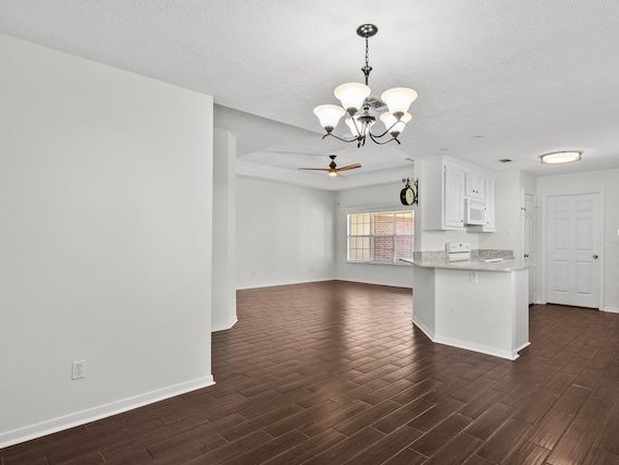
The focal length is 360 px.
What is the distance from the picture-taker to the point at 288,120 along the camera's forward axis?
376 centimetres

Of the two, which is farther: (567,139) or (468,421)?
(567,139)

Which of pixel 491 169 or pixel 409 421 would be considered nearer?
pixel 409 421

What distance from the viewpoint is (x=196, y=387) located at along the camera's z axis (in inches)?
117

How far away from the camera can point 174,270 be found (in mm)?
2937

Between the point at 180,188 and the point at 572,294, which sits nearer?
the point at 180,188

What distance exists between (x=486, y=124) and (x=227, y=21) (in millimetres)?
2959

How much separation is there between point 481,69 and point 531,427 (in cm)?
251

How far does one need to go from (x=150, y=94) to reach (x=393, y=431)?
3.00 m

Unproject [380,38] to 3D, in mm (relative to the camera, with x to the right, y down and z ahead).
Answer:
(437, -1188, 2216)

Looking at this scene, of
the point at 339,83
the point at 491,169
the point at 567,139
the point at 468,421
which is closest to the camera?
the point at 468,421

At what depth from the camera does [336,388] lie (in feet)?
9.60

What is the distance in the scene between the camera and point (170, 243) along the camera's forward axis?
9.59ft

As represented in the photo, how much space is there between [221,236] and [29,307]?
103 inches

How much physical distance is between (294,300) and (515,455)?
5.32m

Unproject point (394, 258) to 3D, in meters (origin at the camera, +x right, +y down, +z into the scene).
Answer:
(2.18, 0.68, 9.06)

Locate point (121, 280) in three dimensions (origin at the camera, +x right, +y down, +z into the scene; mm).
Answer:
(-1388, 357, 2679)

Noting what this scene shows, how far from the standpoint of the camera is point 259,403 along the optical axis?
270cm

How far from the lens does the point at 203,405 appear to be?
2.68 m

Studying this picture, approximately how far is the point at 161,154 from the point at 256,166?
473 centimetres

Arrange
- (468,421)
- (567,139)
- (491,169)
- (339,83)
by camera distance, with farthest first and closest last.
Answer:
(491,169)
(567,139)
(339,83)
(468,421)

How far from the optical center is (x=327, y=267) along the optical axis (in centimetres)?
1031

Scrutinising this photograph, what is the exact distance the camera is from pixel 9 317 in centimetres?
227
